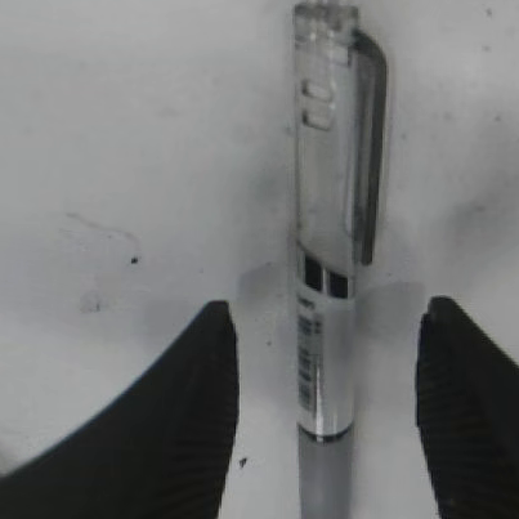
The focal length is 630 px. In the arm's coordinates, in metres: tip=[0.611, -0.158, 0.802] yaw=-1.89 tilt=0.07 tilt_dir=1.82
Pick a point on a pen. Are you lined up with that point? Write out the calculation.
Pen: pixel (330, 223)
Going straight down, the gripper lands at: (323, 317)
Error right in the picture ~ 0.001 m
Error up in the picture ~ 0.022 m
Picture right, in the arm's axes = (cos(yaw), sin(yaw)) = (cos(-1.89), sin(-1.89)) = (-0.314, -0.949)
Picture up, in the arm's axes = (-sin(yaw), cos(yaw)) = (0.949, -0.314)
Move = error right * picture right + error up * picture up = 0.001 * (-0.314, -0.949) + 0.022 * (0.949, -0.314) = (0.021, -0.008) m
New position = tip + move = (0.611, -0.158) + (0.021, -0.008) = (0.632, -0.166) m
Length of the move = sqrt(0.021**2 + (-0.008)**2) = 0.022 m
Lined up (within 0.02 m)? 0.022 >= 0.02, so no
